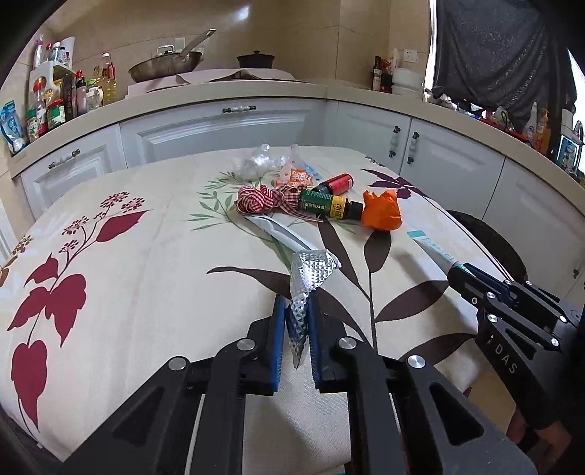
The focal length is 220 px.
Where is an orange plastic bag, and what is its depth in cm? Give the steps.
Pixel: (380, 213)
Endpoints: (380, 195), (381, 230)
Span in pixels = sqrt((381 - 380)**2 + (230 - 195)**2) = 35 px
Actual span ~ 3.4 cm
Distance = focal length * actual span / span in pixels = 220 * 3.4 / 35 = 21.4 cm
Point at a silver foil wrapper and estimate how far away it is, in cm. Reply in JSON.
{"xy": [311, 268], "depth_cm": 13.6}
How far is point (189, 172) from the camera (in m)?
0.346
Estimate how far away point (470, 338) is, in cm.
12.5
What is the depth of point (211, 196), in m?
0.272
